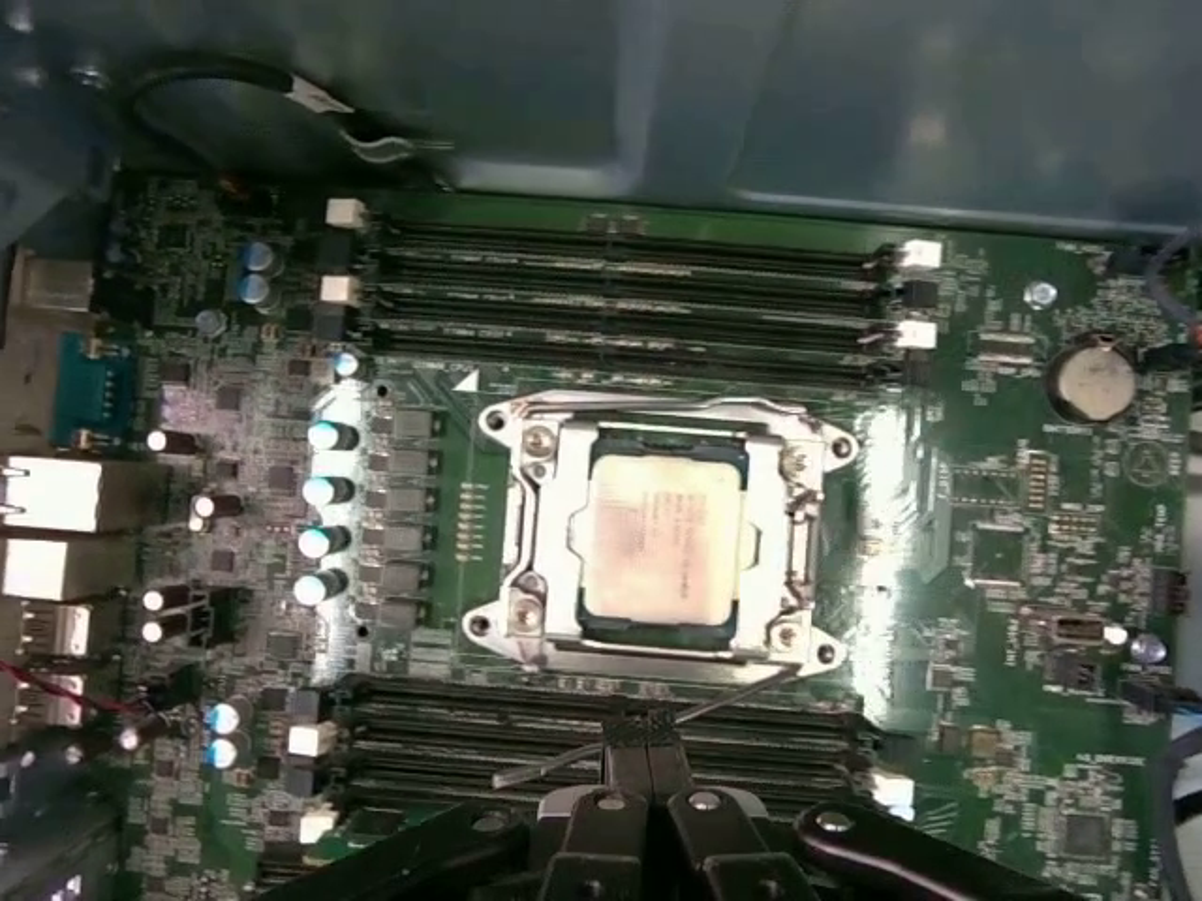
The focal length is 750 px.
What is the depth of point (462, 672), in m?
0.202
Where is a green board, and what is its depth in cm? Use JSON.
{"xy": [977, 528], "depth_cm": 20.2}
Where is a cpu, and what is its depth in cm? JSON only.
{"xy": [662, 537], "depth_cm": 19.5}
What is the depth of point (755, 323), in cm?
20.1
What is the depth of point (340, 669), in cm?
20.3
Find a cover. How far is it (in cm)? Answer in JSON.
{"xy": [802, 520], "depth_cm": 19.7}
